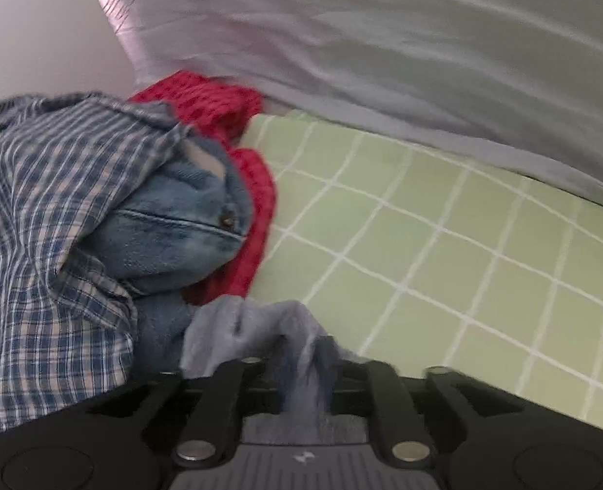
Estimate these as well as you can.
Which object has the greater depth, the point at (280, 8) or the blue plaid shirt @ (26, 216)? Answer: the point at (280, 8)
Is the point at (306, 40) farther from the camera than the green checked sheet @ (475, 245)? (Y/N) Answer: Y
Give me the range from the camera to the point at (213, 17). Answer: approx. 32.2 cm
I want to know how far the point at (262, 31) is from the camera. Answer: approx. 29.1 cm
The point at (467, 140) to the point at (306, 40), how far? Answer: approx. 14.9 cm
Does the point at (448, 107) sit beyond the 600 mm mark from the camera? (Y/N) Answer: N
